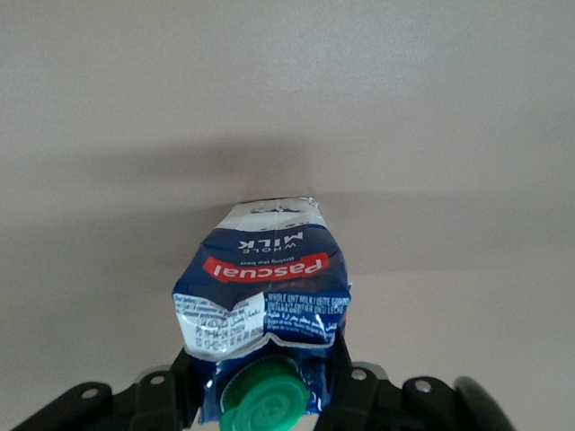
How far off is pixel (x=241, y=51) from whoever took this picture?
271 mm
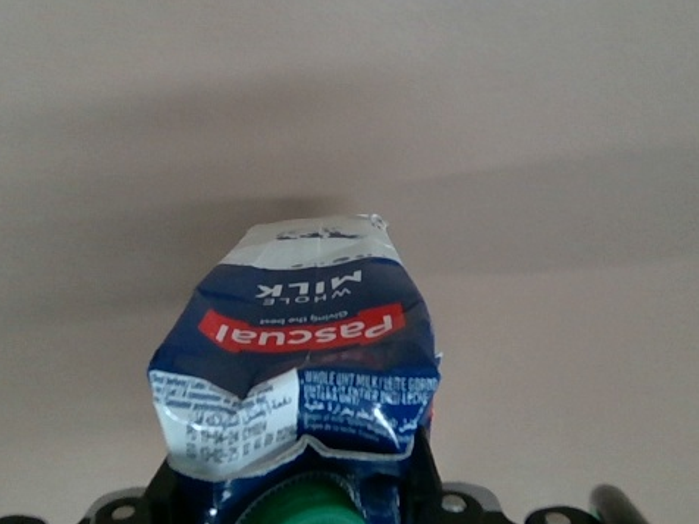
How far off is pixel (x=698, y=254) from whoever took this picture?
430 mm
